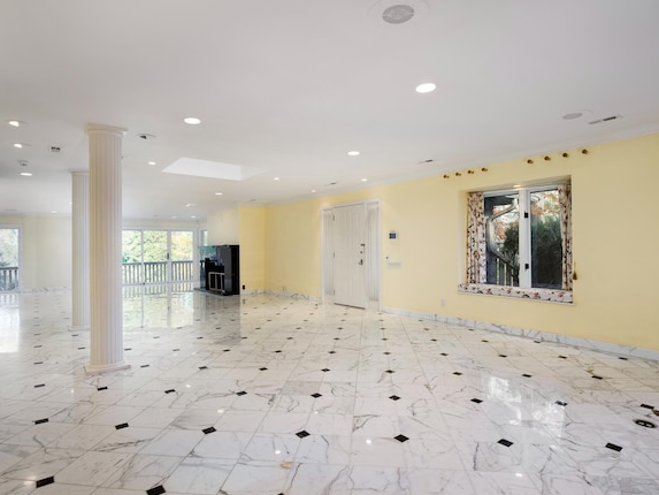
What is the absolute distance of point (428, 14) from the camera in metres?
2.11

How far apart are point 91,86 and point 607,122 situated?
17.5 feet

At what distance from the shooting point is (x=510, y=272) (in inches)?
229

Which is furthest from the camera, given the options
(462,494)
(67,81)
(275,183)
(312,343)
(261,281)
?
(261,281)

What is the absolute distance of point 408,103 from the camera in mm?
3399

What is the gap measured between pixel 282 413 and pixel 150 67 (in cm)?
299

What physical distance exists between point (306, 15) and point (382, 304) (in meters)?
6.00

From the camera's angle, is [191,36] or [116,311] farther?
[116,311]

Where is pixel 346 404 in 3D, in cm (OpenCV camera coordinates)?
(16, 142, 313)

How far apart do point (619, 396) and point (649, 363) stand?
136cm

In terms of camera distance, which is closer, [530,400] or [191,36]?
[191,36]

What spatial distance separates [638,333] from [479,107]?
343cm

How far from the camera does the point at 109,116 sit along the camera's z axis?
143 inches

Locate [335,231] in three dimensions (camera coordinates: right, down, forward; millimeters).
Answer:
(141, -376, 8535)

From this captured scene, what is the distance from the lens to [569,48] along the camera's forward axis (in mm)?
2515

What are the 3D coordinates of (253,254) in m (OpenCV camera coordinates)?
(-2.33, 0.24, 10.62)

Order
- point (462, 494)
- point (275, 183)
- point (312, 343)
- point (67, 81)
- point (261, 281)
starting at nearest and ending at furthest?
point (462, 494) → point (67, 81) → point (312, 343) → point (275, 183) → point (261, 281)

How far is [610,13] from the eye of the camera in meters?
2.13

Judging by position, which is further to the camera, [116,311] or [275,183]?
[275,183]

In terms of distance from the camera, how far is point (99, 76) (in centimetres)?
280

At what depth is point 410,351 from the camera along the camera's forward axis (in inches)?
183

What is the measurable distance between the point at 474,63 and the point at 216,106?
2340 millimetres

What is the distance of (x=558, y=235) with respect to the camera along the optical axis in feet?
17.2
